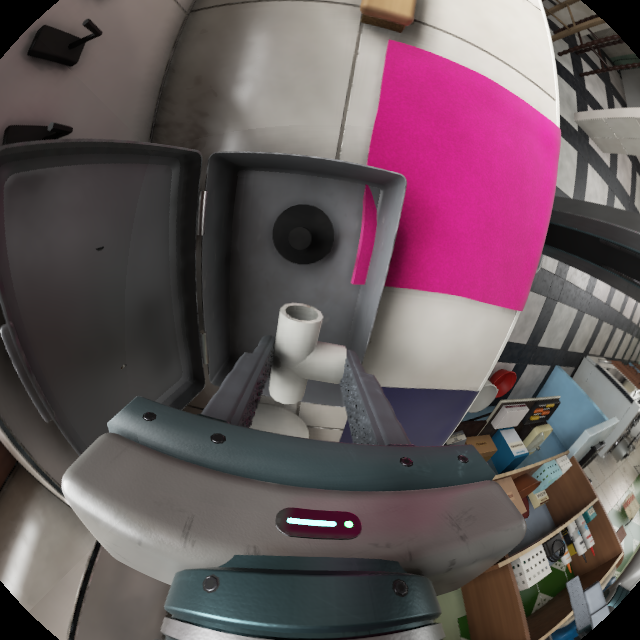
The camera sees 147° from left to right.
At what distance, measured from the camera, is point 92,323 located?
131mm

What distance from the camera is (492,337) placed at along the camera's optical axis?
30.7 centimetres

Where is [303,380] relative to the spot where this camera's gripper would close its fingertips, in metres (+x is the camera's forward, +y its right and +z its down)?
(-0.009, -0.003, 0.019)

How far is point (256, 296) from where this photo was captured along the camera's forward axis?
273mm

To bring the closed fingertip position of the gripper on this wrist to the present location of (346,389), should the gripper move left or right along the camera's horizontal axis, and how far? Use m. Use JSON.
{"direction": "right", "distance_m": 0.028}

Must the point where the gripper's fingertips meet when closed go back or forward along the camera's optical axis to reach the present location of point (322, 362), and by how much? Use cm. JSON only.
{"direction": "back", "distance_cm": 2.1}

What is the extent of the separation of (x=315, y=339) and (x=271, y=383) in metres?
0.058

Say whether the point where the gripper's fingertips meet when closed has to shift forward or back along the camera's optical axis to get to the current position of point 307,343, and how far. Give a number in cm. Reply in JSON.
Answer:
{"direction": "back", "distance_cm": 2.9}

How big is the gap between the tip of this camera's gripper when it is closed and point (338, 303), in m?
0.089

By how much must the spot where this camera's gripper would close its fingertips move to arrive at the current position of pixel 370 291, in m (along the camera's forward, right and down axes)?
(0.037, 0.060, -0.059)

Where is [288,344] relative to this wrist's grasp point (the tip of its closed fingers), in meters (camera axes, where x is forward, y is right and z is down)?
(-0.030, -0.012, -0.013)

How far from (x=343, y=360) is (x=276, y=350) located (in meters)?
0.052

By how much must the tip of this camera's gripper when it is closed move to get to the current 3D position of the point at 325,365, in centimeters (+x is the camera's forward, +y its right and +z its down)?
(-2.1, 1.4, 0.4)

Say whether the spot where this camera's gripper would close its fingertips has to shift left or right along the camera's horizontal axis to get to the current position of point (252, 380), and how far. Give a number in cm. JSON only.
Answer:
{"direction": "left", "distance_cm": 2.5}

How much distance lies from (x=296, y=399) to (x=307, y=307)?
7.9 cm

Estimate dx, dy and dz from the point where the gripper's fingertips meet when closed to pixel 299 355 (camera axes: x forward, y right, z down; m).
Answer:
(-0.026, -0.005, -0.004)

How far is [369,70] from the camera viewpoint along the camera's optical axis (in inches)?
6.39

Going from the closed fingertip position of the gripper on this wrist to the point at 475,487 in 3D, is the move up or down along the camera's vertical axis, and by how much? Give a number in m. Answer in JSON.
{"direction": "down", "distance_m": 0.022}

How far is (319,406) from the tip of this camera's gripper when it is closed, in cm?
18.2

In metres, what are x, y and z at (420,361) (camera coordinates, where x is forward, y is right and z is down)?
(0.322, 0.139, 0.057)
